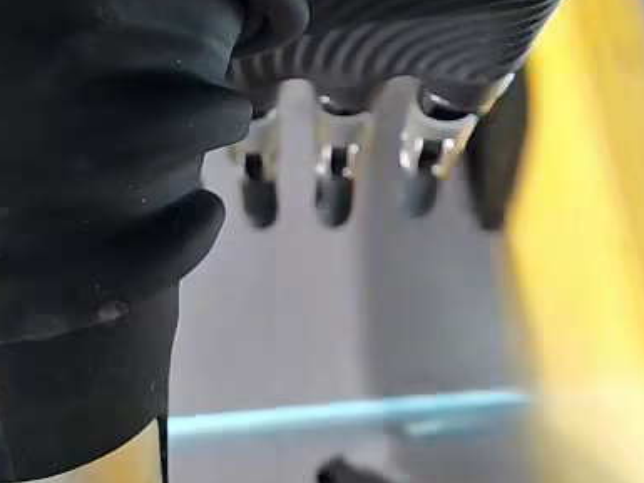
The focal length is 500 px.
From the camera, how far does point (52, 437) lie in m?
0.076

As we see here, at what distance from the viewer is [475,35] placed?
0.346 feet

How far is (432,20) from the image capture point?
100 millimetres

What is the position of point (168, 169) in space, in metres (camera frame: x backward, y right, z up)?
(-0.067, -0.020, 0.009)

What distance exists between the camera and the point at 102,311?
0.066 metres

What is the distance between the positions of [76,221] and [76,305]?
11mm

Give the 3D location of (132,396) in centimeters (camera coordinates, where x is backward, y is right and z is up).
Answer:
(-8.0, -3.1, -2.6)

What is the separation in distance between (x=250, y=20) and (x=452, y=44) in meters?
0.052

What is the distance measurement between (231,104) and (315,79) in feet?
0.134

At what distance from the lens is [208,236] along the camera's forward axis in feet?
0.263

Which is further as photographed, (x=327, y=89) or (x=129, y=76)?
(x=327, y=89)

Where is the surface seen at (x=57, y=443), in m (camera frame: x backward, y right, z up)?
(-0.077, -0.043, -0.033)

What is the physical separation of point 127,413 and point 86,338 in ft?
0.064

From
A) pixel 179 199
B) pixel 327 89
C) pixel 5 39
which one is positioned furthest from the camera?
pixel 327 89

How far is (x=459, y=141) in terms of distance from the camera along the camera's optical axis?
6.72 inches

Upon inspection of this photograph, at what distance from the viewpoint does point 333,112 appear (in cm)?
15.9

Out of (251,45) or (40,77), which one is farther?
(251,45)

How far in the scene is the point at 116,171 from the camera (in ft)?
0.198

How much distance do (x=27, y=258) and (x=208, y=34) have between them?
0.036m

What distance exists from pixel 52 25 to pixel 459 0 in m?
0.070

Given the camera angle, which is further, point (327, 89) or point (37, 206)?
point (327, 89)

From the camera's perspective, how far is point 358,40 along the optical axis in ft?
0.329

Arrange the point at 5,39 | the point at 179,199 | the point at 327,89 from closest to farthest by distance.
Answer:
the point at 5,39 → the point at 179,199 → the point at 327,89
